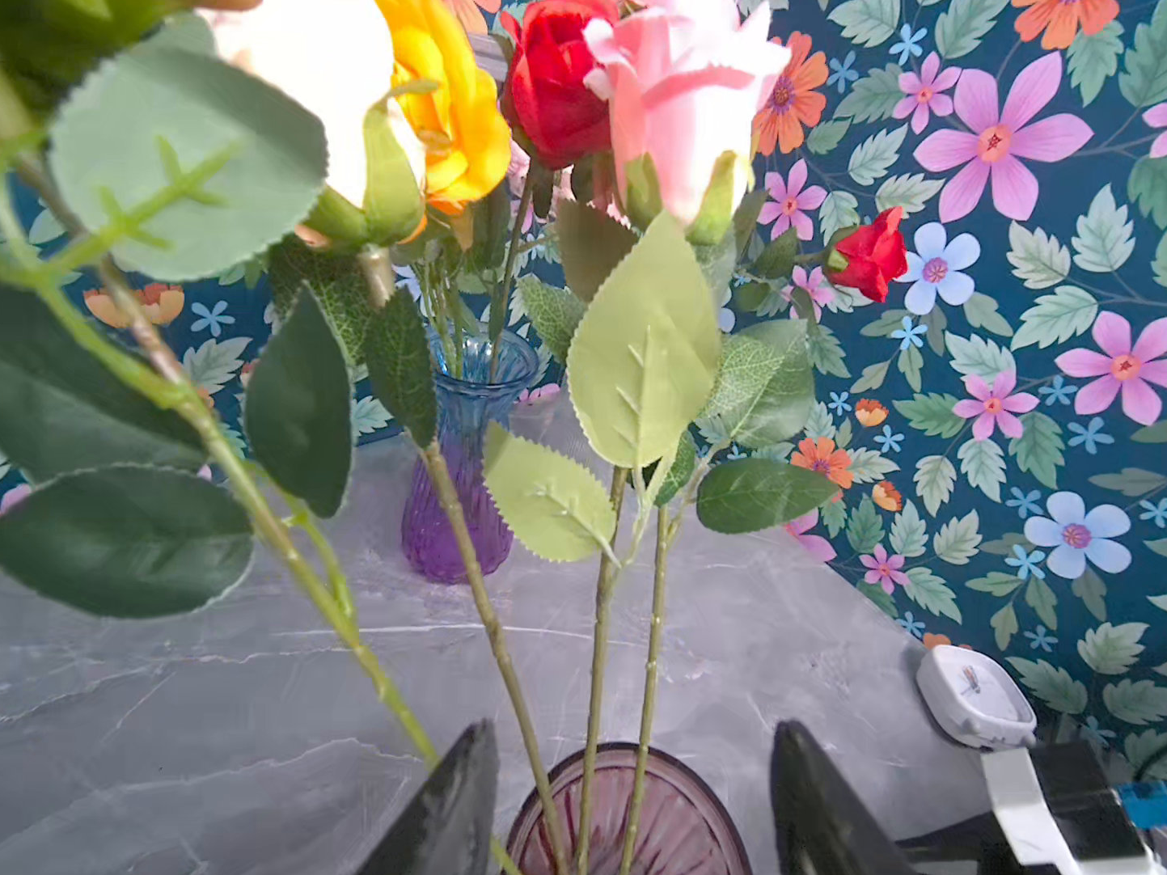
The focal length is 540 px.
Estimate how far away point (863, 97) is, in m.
0.59
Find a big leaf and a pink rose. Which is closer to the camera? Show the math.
Big leaf: pixel (133, 541), depth: about 10.5 cm
Pink rose: pixel (694, 65), depth: about 14.3 cm
Comparison: 10.5 < 14.3
Answer: big leaf
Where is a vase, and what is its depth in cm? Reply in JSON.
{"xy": [478, 399], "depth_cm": 41.2}
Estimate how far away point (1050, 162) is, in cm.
49.9
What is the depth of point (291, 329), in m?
0.10
